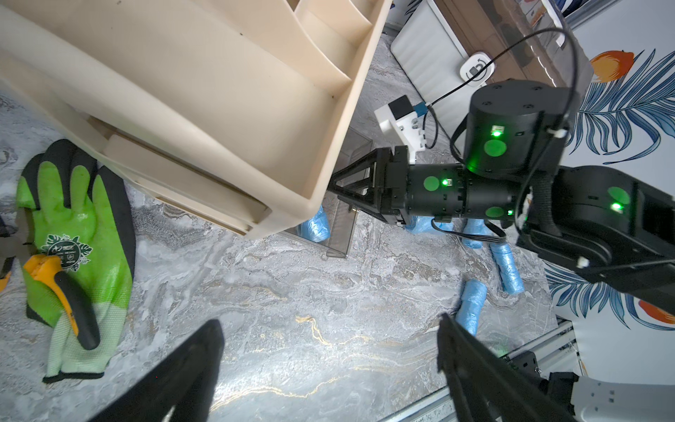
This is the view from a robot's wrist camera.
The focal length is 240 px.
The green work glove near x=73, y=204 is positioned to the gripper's left.
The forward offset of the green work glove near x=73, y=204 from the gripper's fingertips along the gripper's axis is 17.0 centimeters.
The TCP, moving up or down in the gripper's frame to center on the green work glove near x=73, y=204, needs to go 3.6 centimeters down.
